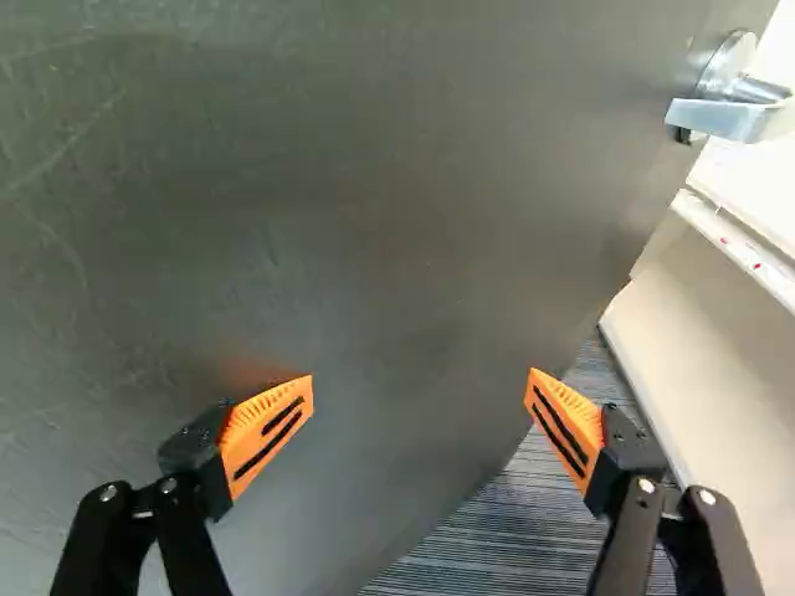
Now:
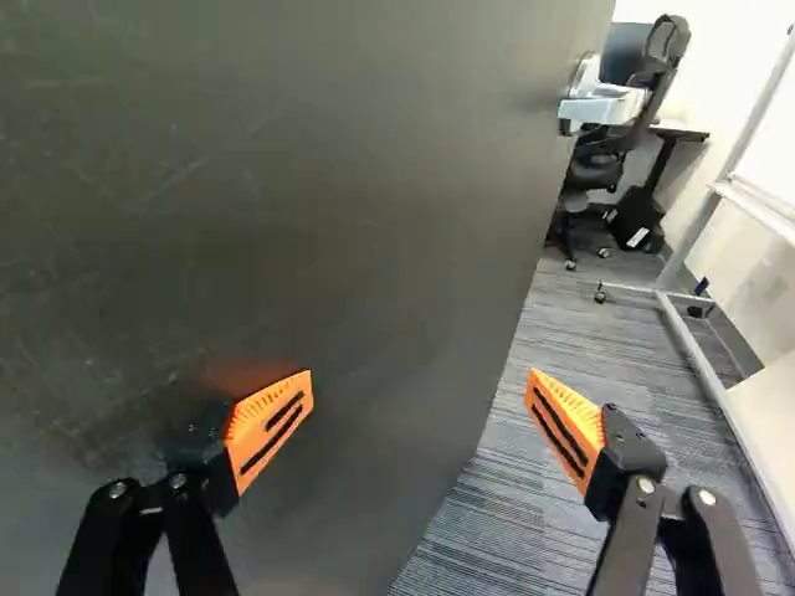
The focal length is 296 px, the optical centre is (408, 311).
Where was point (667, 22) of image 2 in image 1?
out of view
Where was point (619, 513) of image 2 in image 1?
on the gripper
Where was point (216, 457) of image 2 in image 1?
on the gripper
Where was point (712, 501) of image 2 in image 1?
on the gripper
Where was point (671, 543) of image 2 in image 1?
on the gripper
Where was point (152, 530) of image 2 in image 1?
on the gripper
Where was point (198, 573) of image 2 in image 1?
on the gripper
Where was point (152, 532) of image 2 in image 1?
on the gripper
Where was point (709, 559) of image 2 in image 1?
on the gripper
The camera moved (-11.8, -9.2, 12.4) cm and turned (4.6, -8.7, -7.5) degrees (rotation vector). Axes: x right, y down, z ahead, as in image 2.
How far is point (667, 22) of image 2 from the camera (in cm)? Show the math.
Same point in image 1: out of view, so can't triangulate
Depth by eye: about 125.5 cm
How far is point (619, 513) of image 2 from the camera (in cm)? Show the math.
Same point in image 1: it moves with the camera, so can't triangulate
Depth by eye: about 9.2 cm
